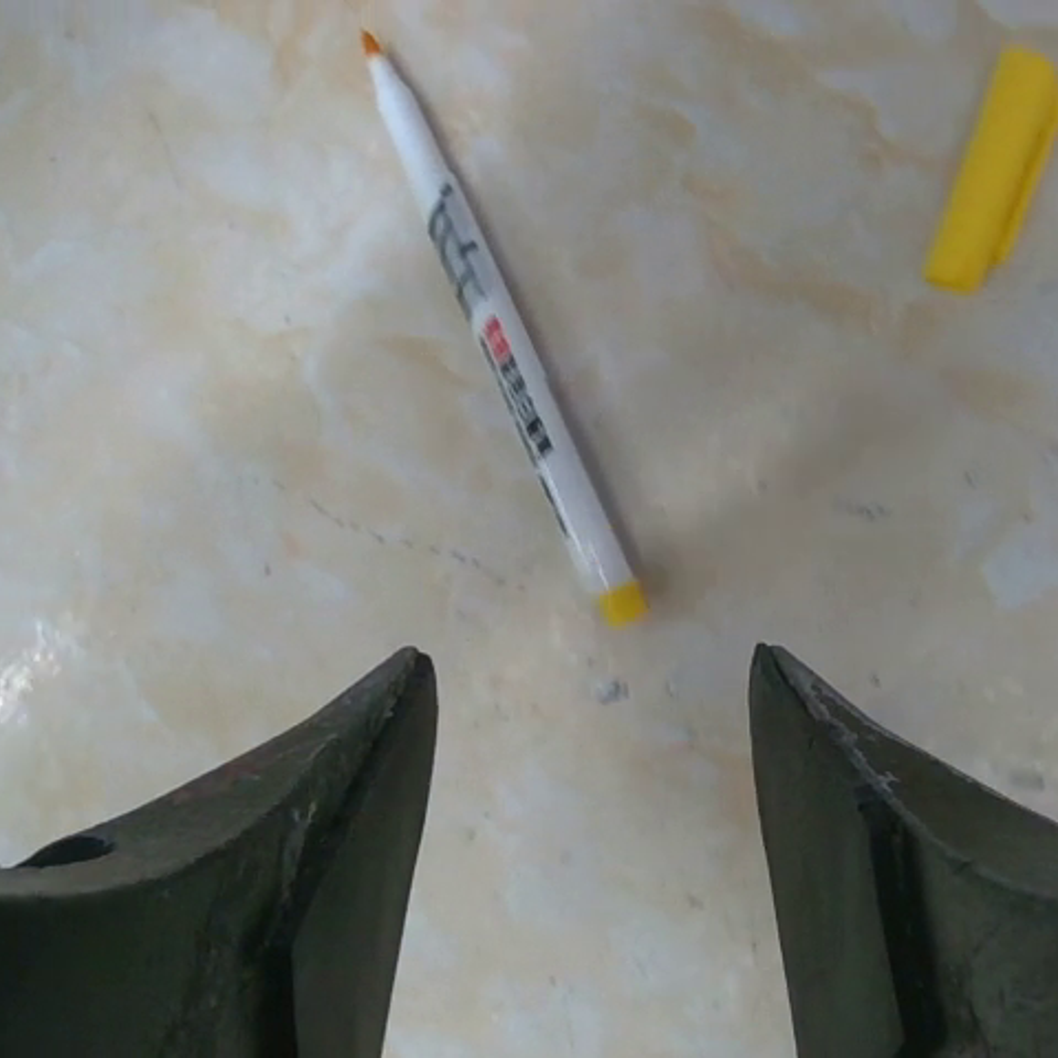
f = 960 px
The yellow cap seen at (1023,111) measures 0.014 metres across.
Lengthwise, the yellow cap seen at (1023,111) comes in at around 0.042 metres.
Of the yellow cap seen at (1023,111) and the white marker pen, the shallower in depth is the yellow cap.
